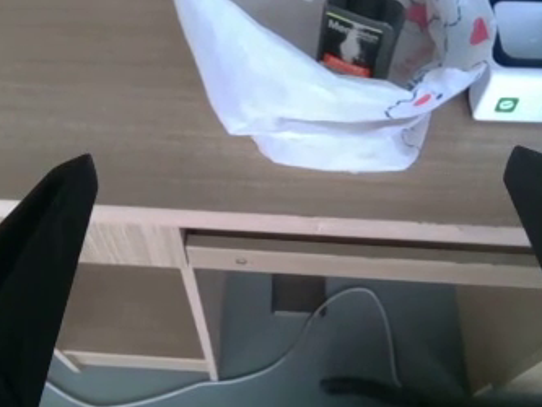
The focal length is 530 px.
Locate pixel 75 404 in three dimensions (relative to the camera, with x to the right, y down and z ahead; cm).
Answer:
(-37.5, 38.5, 102.4)

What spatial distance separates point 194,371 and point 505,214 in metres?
0.771

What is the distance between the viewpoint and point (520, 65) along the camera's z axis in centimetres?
46.9

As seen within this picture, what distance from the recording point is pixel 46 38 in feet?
1.784

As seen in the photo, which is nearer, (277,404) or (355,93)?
(355,93)

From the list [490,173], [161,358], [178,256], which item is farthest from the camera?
[161,358]

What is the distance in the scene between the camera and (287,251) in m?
0.528

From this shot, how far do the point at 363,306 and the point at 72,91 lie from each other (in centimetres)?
81.6

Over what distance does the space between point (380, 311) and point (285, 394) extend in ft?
0.861

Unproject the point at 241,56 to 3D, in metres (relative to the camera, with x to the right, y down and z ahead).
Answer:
(-0.022, -0.102, 0.376)

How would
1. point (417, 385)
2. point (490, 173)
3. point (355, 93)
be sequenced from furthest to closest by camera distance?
point (417, 385)
point (490, 173)
point (355, 93)

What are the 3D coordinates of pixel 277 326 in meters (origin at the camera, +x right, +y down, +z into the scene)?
(0.009, 0.254, 1.119)

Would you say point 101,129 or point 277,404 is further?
point 277,404

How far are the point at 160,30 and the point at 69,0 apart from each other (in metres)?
0.115

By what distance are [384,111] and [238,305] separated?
808 millimetres

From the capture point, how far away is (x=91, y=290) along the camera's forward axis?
3.343ft

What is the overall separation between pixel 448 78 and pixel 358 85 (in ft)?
0.257

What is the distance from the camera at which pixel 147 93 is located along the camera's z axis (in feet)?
1.667

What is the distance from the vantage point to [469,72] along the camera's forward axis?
411mm

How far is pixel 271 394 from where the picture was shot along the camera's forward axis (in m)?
1.049

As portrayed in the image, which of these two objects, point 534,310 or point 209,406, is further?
point 209,406

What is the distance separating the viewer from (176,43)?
54.7cm

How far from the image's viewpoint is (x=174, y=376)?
3.471ft
